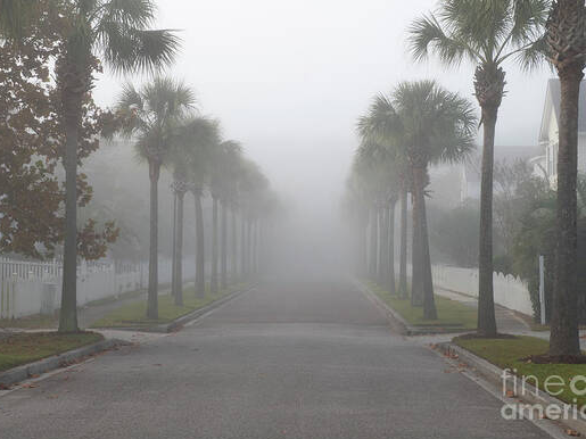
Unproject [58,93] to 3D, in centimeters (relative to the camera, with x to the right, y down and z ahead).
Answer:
(-573, -307, 2099)

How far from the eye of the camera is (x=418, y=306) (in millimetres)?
34000

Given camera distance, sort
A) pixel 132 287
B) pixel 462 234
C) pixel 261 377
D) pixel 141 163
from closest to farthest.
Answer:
pixel 261 377
pixel 141 163
pixel 132 287
pixel 462 234

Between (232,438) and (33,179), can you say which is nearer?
(232,438)

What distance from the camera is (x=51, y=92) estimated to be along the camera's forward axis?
71.9ft

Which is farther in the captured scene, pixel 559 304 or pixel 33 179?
pixel 33 179

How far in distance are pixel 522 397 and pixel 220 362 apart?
5798 mm

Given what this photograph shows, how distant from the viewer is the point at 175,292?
35.2 metres

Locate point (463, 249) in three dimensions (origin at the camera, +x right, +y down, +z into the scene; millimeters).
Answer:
(11851, 2094, 59418)

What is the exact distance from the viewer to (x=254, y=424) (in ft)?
29.6

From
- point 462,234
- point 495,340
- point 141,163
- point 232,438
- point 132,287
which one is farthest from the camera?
point 462,234

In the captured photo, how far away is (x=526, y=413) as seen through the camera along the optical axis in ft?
33.2

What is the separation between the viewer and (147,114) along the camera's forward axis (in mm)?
29627

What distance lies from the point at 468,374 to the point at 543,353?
6.88 feet

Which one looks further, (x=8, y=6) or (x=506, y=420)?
(x=8, y=6)

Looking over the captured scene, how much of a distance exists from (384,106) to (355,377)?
19450 millimetres

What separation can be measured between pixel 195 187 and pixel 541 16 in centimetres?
2597

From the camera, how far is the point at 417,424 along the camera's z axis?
9142mm

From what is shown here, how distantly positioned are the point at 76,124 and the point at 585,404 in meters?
14.5

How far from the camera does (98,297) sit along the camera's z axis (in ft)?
124

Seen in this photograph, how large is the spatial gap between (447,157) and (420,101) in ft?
9.87

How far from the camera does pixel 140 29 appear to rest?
20083 mm

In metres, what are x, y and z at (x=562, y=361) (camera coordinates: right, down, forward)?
(4.29, 2.25, 13.60)
